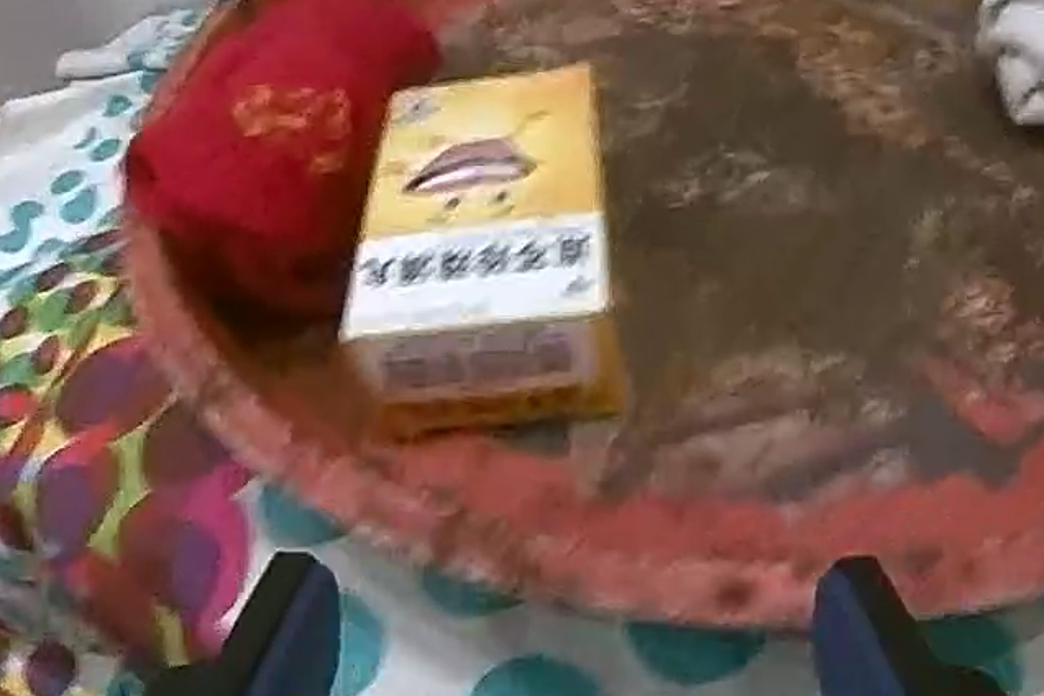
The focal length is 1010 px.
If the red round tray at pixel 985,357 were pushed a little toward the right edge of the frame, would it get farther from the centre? Yes
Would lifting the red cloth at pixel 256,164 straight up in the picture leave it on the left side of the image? Yes
